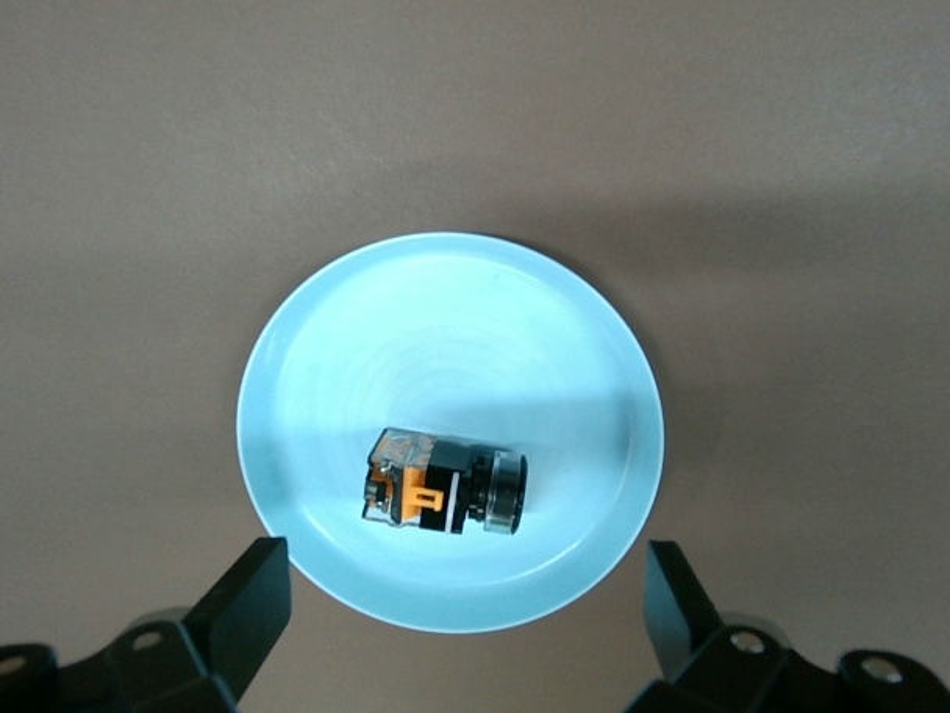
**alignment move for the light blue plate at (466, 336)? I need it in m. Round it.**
0.01 metres left, 0.06 metres up

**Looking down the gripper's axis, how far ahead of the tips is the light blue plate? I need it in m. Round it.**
0.11 metres

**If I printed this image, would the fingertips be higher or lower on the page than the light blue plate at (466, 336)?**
lower

